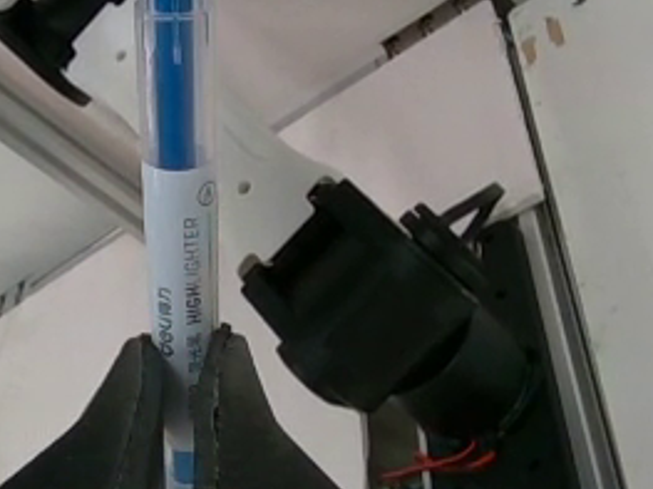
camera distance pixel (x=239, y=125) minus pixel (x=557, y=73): -151 millimetres
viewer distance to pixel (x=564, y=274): 518 millimetres
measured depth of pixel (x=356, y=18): 714 millimetres
